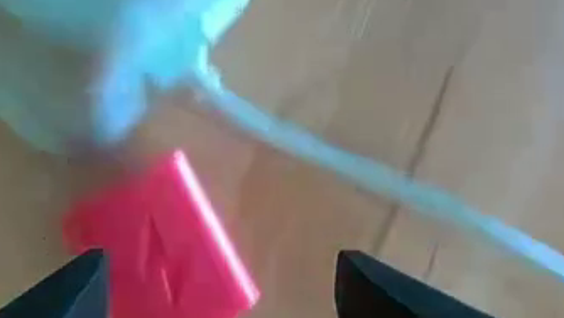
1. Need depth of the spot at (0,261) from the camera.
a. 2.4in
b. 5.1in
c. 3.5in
b.
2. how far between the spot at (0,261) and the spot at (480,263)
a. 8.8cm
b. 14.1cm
b.
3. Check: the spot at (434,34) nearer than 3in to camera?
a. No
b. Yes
a.
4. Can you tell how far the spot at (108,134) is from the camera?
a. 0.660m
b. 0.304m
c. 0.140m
c.
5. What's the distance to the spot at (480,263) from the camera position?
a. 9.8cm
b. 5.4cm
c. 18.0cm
c.
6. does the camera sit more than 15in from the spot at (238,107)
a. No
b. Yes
a.
